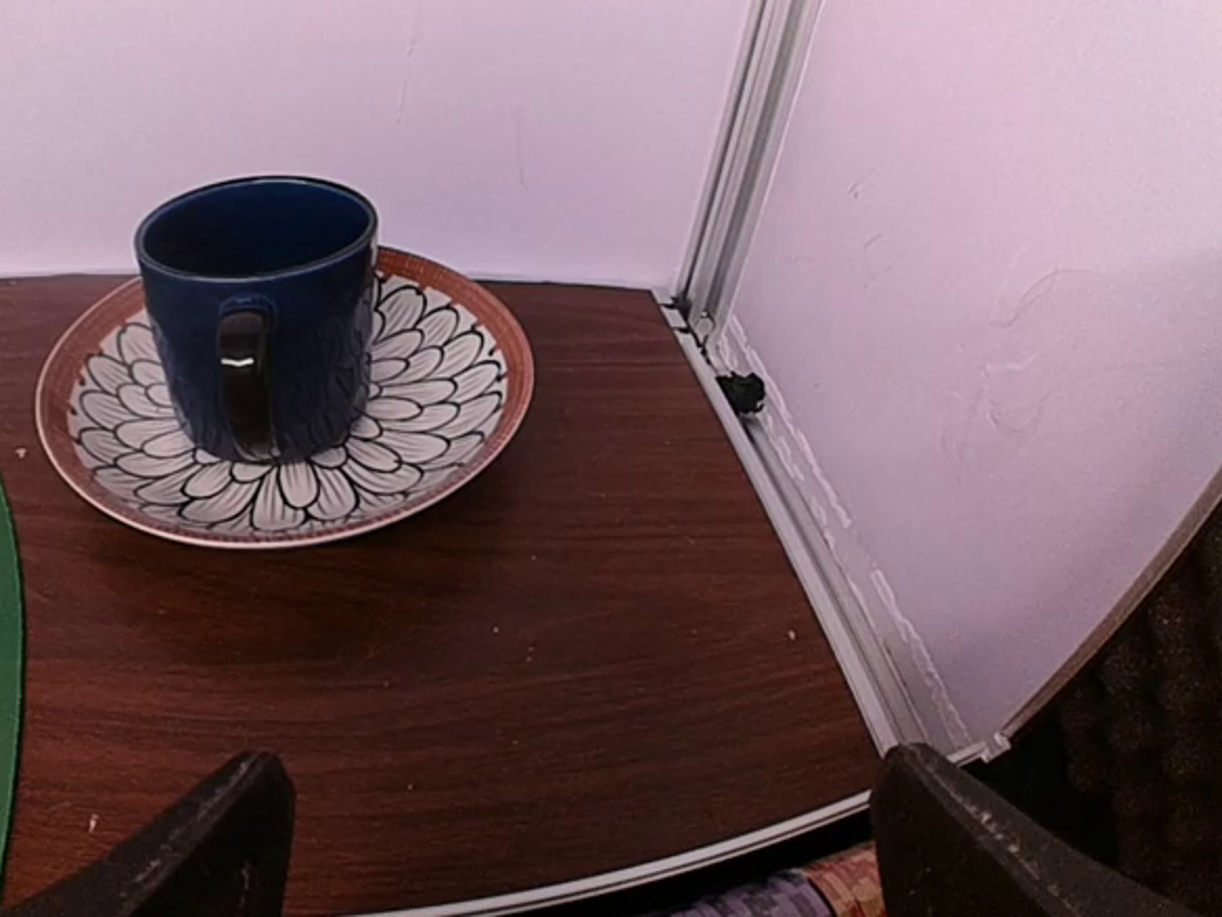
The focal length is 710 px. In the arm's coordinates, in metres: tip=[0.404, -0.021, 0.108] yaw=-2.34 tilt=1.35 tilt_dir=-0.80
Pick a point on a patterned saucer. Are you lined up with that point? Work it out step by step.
Patterned saucer: pixel (453, 369)
Spot straight below the gripper: (538, 911)
Gap right in the image ≈ -0.045 m
Gap up in the image ≈ 0.225 m
Image right, in the arm's axes = (cos(yaw), sin(yaw)) = (cos(-2.34), sin(-2.34)) = (-0.696, -0.718)
Image up, in the arm's axes = (-sin(yaw), cos(yaw)) = (0.718, -0.696)
Move = gap right × image right + gap up × image up = -0.045 × (-0.696, -0.718) + 0.225 × (0.718, -0.696) = (0.193, -0.124) m
New position = tip + move = (0.404, -0.021) + (0.193, -0.124) = (0.597, -0.145) m
Distance to move = √(0.193² + (-0.124)²) = 0.229 m
Lined up (within 0.02 m)? 0.229 ≥ 0.02, so no
